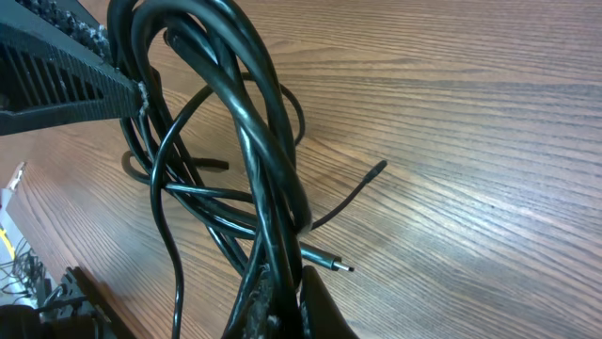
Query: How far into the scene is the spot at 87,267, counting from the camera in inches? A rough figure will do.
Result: 21
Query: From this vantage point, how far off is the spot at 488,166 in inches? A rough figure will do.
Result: 11
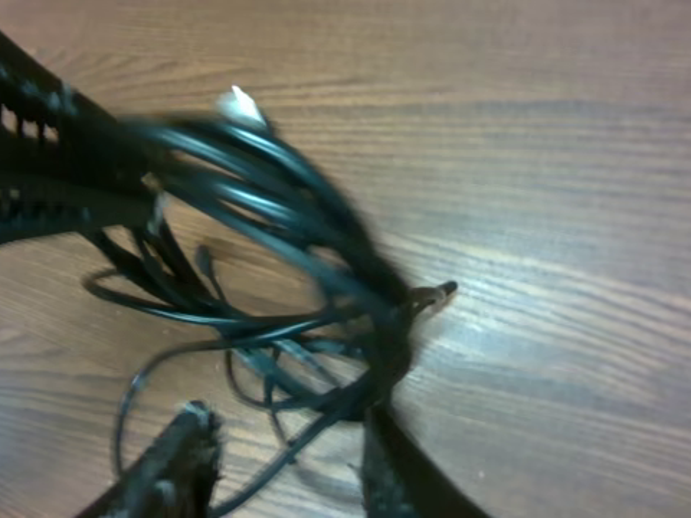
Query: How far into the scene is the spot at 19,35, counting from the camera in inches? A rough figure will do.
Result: 19
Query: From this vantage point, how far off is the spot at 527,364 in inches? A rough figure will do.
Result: 12
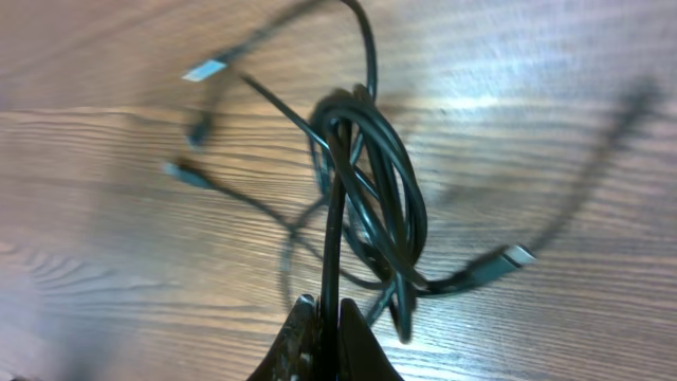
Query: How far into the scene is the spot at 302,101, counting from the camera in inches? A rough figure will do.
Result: 9
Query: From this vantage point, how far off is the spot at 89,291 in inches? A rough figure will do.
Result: 15
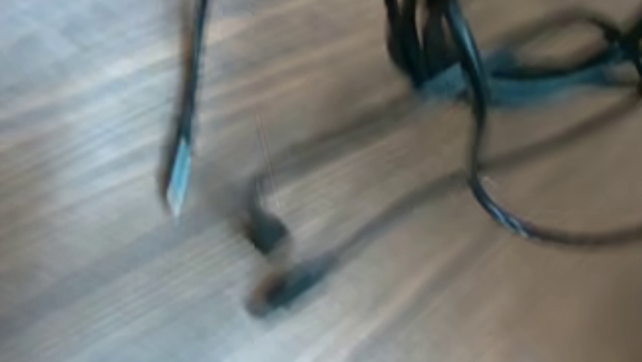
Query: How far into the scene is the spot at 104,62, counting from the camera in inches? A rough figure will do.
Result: 11
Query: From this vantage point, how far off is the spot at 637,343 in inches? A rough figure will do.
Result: 17
